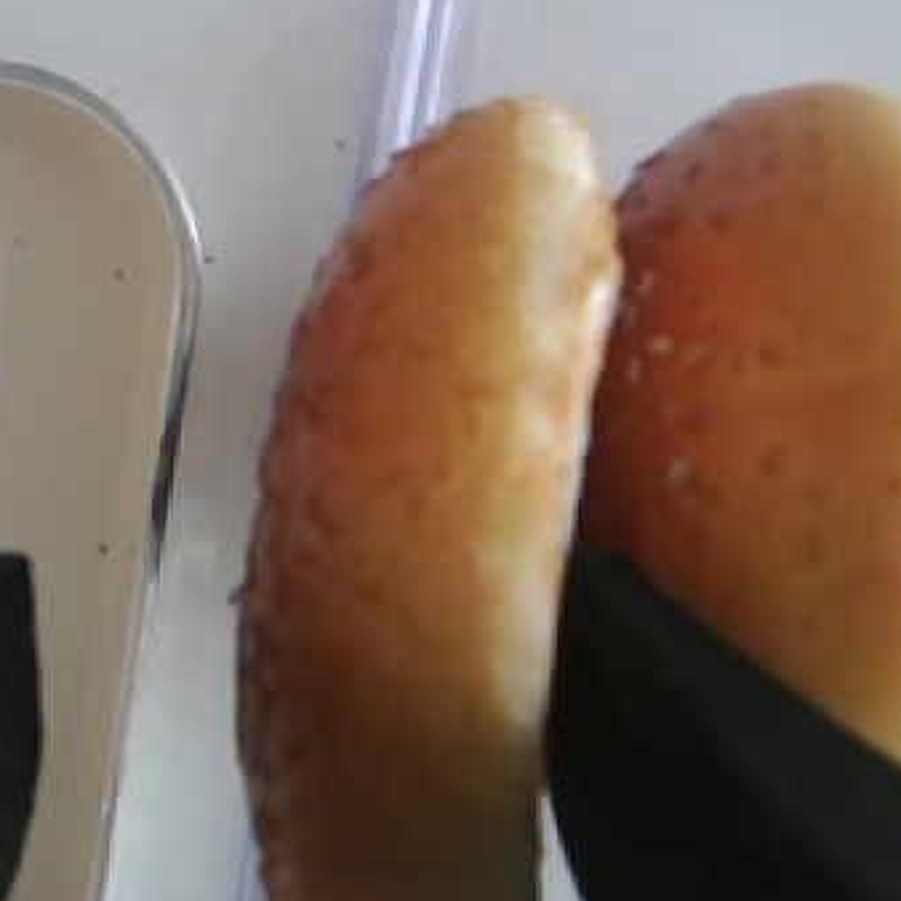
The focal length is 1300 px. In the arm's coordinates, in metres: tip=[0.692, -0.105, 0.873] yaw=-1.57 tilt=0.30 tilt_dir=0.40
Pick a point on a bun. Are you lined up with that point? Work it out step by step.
Bun: pixel (425, 547)
Going straight down, the gripper lands at: (293, 639)
Gap right in the image ≈ 0.013 m
Gap up in the image ≈ 0.015 m
Image right, in the arm's axes = (cos(yaw), sin(yaw)) = (cos(-1.57), sin(-1.57)) = (0.001, -1.000)
Image up, in the arm's axes = (-sin(yaw), cos(yaw)) = (1.000, 0.001)
Move = gap right × image right + gap up × image up = 0.013 × (0.001, -1.000) + 0.015 × (1.000, 0.001) = (0.015, -0.013) m
Goal = tip + move = (0.692, -0.105) + (0.015, -0.013) = (0.707, -0.118) m
Distance to move = √(0.015² + (-0.013)²) = 0.01985 m
Lined up (within 0.02 m)? 0.01985 < 0.02, so yes
